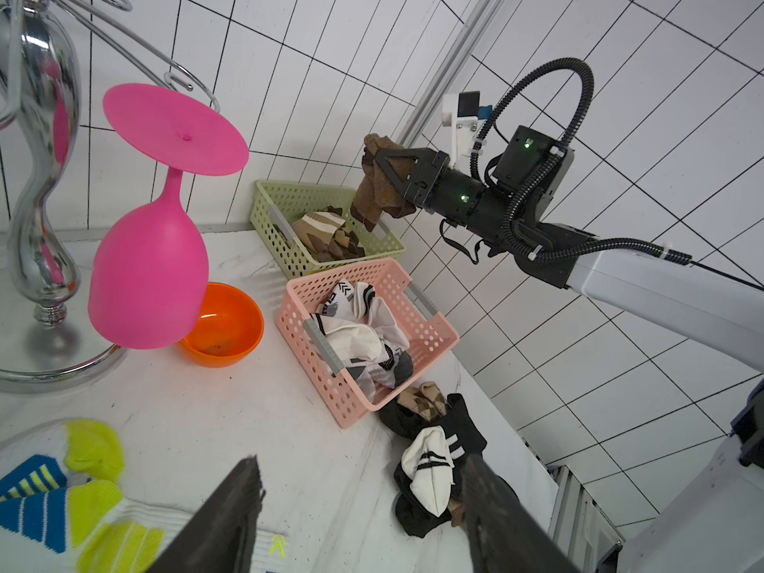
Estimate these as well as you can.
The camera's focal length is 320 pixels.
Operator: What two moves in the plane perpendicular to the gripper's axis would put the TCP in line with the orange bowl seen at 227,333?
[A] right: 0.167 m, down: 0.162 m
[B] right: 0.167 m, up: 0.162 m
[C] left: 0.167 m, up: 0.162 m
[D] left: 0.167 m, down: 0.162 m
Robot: D
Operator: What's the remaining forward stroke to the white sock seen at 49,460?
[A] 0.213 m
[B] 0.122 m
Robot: B
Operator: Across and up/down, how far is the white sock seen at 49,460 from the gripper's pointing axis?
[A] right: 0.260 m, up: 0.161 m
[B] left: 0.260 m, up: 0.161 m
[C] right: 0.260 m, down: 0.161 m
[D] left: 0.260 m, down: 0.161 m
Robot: D
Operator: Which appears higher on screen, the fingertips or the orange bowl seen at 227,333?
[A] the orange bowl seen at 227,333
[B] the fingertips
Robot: A
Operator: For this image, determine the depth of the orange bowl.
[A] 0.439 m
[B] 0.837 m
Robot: A
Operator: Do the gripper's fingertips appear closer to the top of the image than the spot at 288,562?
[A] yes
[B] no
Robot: A
